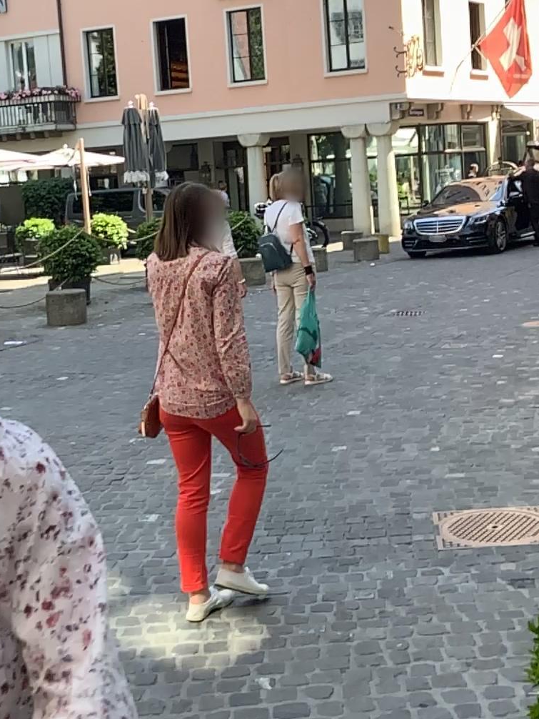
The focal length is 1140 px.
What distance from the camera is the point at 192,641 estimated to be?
4.15 m

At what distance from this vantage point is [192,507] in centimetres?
436

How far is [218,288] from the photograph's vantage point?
416 centimetres

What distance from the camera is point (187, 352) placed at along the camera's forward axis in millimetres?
4185

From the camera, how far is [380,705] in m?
3.49
